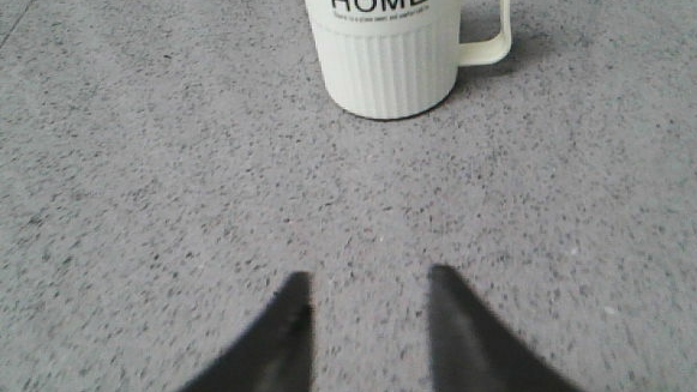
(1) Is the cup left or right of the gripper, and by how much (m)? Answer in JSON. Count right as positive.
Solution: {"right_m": -0.002}
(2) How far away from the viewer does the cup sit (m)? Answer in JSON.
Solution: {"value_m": 0.255}
